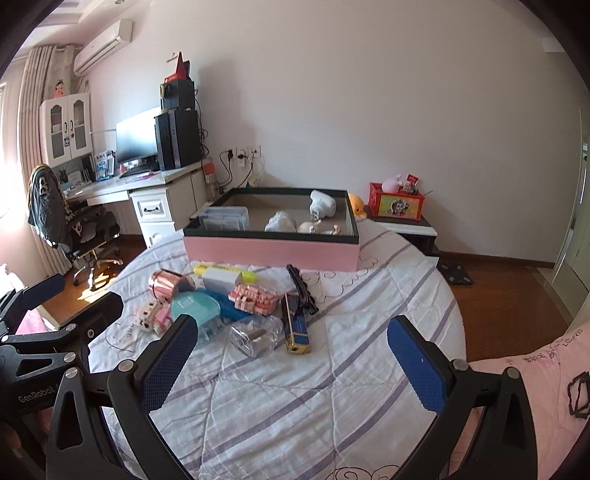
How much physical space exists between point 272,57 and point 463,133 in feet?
4.527

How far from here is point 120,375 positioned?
53 mm

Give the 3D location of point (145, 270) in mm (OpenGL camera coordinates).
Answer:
(-249, -29, -334)

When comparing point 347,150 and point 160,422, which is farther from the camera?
point 347,150

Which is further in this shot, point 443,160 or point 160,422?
point 443,160

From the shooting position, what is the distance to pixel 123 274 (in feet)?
1.061

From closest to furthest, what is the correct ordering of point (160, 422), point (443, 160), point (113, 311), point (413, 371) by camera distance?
point (413, 371)
point (113, 311)
point (160, 422)
point (443, 160)

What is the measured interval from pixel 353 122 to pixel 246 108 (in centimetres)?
69.3

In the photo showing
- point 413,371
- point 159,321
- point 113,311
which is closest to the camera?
point 413,371

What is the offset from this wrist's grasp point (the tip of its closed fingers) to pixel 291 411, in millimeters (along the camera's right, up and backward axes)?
(-1, -97, -29)

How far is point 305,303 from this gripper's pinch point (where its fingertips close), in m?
0.132

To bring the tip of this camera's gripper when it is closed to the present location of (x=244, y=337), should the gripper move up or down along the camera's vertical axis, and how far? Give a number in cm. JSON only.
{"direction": "down", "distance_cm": 4.7}

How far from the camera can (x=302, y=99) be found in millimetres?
1176

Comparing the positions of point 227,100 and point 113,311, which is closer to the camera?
point 113,311

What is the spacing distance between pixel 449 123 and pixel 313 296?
5.242 ft

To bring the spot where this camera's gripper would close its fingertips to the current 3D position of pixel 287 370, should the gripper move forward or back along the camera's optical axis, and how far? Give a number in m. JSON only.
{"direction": "forward", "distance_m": 0.067}

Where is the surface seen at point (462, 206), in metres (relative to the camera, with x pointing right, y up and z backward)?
(1.299, 0.353, -1.332)

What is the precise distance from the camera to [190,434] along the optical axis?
0.131 m

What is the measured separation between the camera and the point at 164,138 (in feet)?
3.474

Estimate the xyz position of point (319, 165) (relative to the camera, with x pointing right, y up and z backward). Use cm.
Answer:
(18.7, 56.1, -138.2)

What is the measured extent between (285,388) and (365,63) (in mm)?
1600

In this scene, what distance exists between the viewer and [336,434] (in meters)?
0.137

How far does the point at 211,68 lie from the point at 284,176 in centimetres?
96.5

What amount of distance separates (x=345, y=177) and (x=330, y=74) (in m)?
0.705

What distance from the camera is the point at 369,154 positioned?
1.297 metres

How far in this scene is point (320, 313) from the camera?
26.1 centimetres

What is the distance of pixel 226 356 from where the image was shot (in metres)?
0.209
